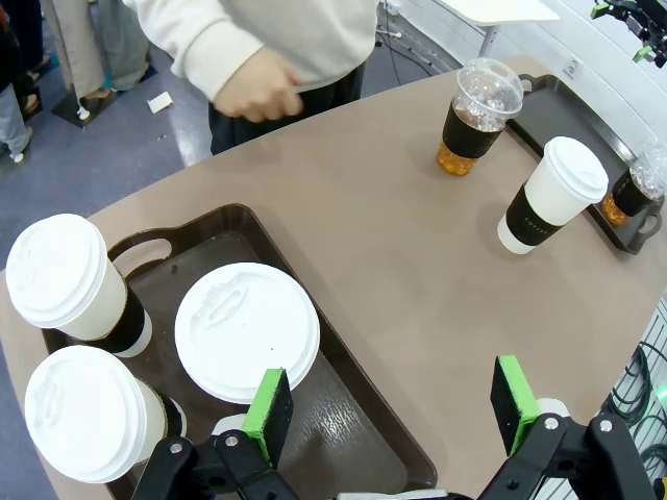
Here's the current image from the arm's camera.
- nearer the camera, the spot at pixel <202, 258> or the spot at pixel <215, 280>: The spot at pixel <215, 280>
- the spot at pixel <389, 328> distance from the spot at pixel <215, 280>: 231 millimetres
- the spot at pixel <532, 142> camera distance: 576 millimetres
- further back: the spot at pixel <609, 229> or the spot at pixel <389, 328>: The spot at pixel <609, 229>
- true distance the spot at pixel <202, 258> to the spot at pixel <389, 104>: 388 millimetres
